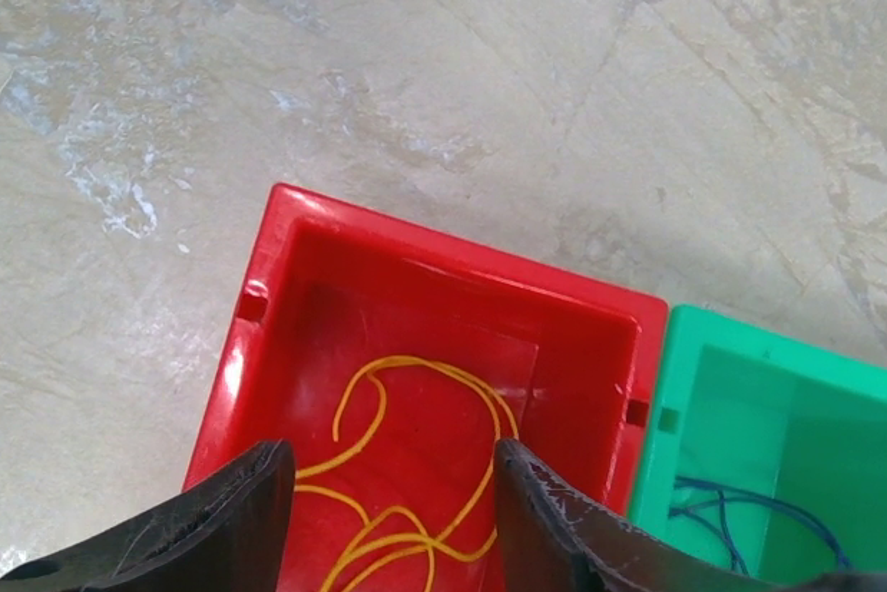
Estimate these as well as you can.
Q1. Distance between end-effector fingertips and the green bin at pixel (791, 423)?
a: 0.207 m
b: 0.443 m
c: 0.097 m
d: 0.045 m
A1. a

